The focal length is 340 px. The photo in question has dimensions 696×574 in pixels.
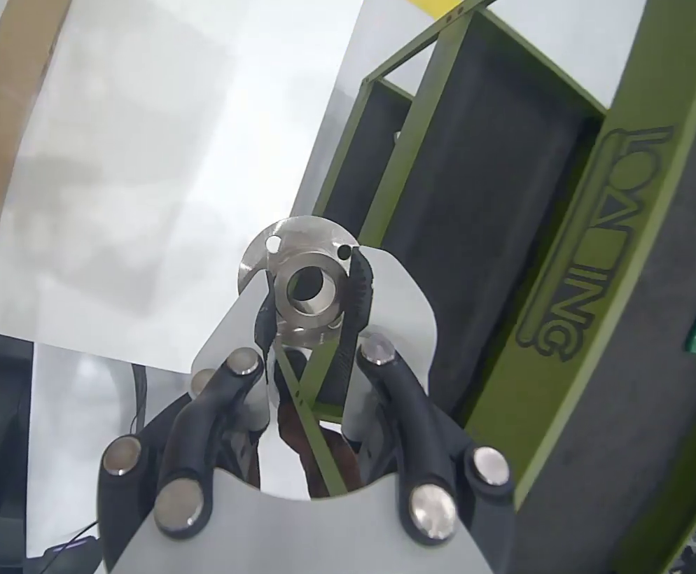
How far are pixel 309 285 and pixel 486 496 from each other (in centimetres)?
9.1

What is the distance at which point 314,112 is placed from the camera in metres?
0.283

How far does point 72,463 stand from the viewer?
1.736ft

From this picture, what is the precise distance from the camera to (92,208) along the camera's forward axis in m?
0.243

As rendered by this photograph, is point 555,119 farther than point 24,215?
Yes

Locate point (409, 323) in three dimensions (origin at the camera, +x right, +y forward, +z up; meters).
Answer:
(0.018, 0.104, -0.012)

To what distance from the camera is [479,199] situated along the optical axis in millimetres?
595

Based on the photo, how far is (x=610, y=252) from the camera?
221 mm

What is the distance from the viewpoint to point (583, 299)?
0.226 metres

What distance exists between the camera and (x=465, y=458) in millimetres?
72

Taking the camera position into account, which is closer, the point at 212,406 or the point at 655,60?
the point at 212,406

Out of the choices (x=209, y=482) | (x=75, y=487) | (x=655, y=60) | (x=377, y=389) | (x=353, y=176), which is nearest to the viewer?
(x=209, y=482)

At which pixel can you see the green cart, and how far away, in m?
(507, 201), 0.618 m

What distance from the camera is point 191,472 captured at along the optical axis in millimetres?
60

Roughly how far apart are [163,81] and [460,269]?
0.526 m

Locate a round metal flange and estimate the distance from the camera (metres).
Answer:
(304, 285), 0.135 metres

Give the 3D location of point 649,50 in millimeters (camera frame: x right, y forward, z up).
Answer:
(210, 228, 163)

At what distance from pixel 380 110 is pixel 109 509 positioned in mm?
840

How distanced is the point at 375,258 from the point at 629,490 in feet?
1.562
